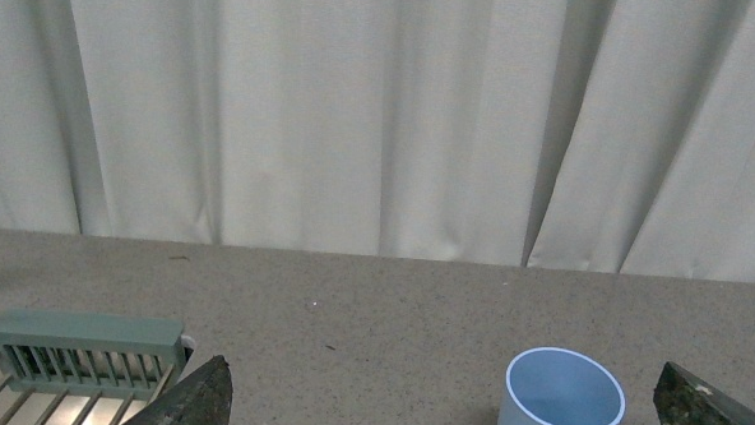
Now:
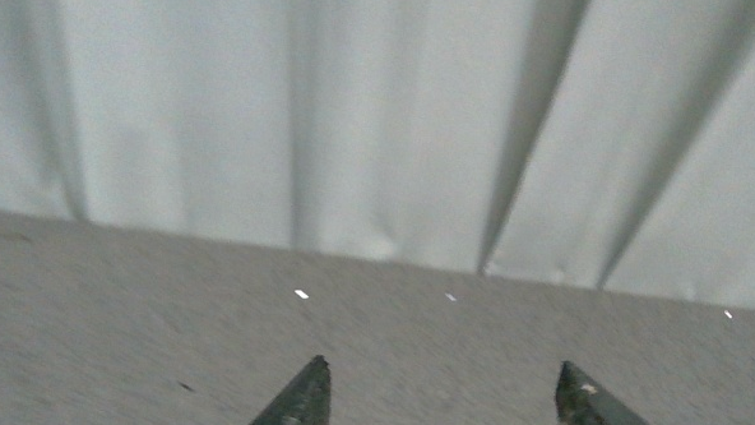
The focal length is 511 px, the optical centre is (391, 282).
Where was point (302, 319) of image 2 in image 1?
[400, 302]
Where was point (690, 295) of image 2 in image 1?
[689, 273]
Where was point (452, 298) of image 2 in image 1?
[506, 283]
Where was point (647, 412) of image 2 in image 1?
[662, 353]
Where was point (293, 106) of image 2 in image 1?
[383, 149]
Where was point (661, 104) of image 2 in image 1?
[650, 128]
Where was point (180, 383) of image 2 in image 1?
[326, 345]
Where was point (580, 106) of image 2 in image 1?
[592, 134]
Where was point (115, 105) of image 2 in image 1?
[255, 156]
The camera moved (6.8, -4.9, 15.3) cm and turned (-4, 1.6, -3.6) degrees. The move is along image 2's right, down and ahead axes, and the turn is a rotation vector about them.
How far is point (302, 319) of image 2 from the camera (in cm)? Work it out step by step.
Same point in image 1: (400, 302)
Lens distortion: small
With the camera's turn undone = (400, 302) rotated by (4, -1.6, 3.6) degrees = (386, 266)
Parallax in x = 386 − 302 = 84 px
Pixels from centre = 386 − 391 = -5 px
Depth = (focal length × move right − pixels from centre × move ahead) / parallax = (511 × 6.8 − (-5) × 15.3) / 84 = (3474.8 − (-76.5)) / 84 = 3551.3 / 84 = 42.3 cm
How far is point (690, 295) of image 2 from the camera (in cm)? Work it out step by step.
Same point in image 1: (689, 273)
Lens distortion: small
With the camera's turn undone = (689, 273) rotated by (4, -1.6, 3.6) degrees = (672, 256)
Parallax in y = 256 − 295 = -39 px
Pixels from centre = 256 − 282 = -26 px
Depth = (focal length × move down − pixels from centre × move ahead) / parallax = (511 × (-4.9) − (-26) × 15.3) / (-39) = (-2503.9 − (-397.8)) / (-39) = -2106.1 / (-39) = 54.0 cm
